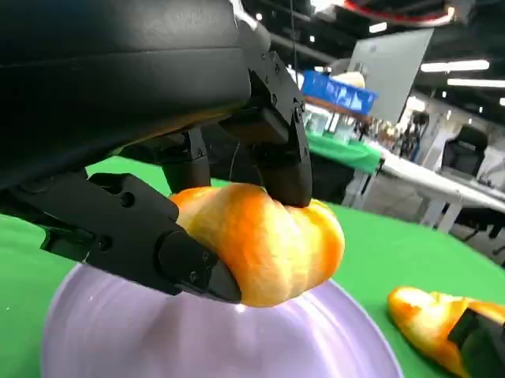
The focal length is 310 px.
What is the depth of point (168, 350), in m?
0.17
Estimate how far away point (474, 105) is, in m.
4.90
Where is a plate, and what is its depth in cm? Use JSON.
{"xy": [118, 339], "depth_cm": 16.5}
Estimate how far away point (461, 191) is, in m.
1.07
